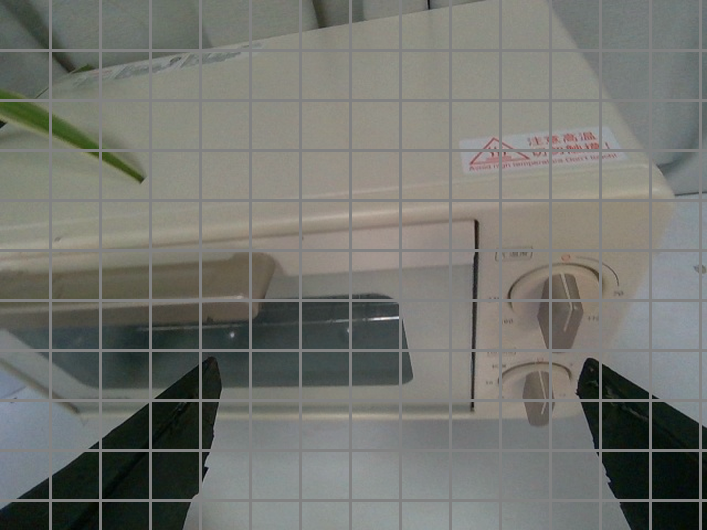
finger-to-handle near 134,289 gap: 116 millimeters
